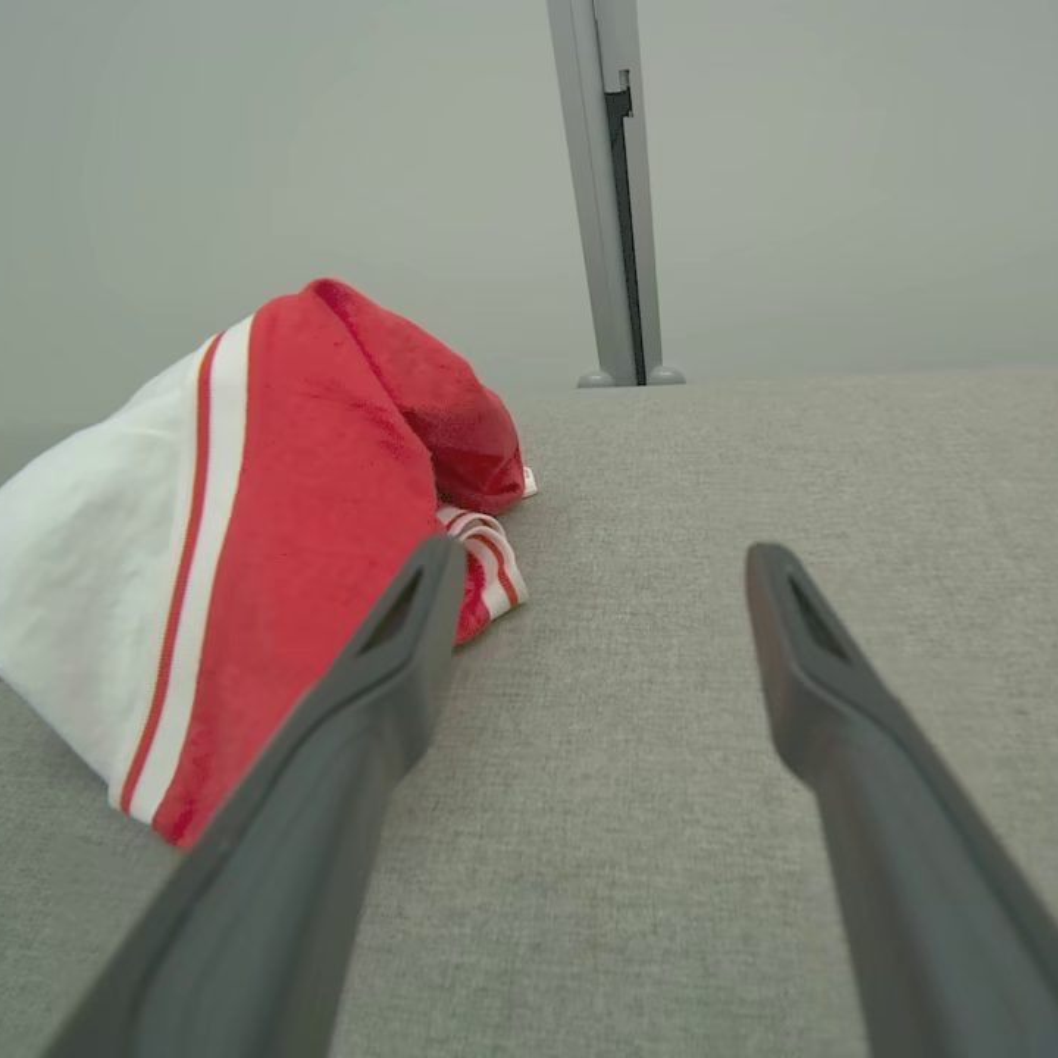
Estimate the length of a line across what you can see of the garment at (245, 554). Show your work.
Real size: about 15.7 cm
Endpoints: (36, 708), (480, 382)
Size in the image = sqrt((480 - 36)^2 + (708 - 382)^2) = 551 px
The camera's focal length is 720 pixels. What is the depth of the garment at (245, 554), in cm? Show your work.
Distance from the camera = focal length * real size / size in the image = 720 * 15.7 / 551 = 20.5 cm
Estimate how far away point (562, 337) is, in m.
0.713
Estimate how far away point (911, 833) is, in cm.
6.5
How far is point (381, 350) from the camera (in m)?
0.224
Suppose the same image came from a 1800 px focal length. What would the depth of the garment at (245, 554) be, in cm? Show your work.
Distance from the camera = focal length * real size / size in the image = 1800 * 15.7 / 551 = 51.3 cm
